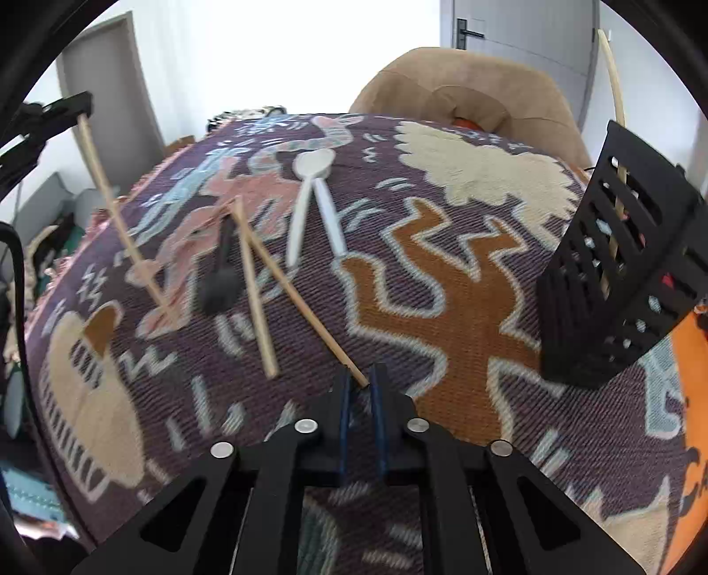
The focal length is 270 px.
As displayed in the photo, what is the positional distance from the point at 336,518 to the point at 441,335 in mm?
105

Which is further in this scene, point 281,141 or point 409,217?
point 281,141

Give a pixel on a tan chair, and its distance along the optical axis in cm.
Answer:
(478, 89), 41.7 cm

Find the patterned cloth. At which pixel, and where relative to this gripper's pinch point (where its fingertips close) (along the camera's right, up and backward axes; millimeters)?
(443, 310), offset (47, 33, -20)

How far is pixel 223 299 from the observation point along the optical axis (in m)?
0.161

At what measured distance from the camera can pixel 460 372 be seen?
12.7cm

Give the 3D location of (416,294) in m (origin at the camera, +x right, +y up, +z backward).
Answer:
(0.034, 0.006, -0.157)

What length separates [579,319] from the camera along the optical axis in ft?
0.315

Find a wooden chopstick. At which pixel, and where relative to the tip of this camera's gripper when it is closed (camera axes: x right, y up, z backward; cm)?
(305, 310), offset (-3.1, 3.3, -2.5)

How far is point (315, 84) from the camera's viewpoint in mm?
1323

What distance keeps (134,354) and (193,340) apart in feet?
0.173

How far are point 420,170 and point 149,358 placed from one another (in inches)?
11.28

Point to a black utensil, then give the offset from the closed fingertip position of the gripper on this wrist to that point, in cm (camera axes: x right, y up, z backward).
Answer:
(221, 274), offset (-9.7, 5.7, -4.5)

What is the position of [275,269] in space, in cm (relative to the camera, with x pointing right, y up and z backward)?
(-5.5, 2.3, -17.4)

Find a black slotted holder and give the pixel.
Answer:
(620,266)

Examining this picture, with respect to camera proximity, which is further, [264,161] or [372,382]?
[264,161]

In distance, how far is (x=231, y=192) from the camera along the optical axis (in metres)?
0.246

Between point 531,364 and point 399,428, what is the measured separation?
0.314ft

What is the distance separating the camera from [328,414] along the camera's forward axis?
3.33 inches

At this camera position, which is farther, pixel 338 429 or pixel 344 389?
pixel 344 389

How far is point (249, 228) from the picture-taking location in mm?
203

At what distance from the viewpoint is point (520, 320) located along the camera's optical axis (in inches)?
5.62
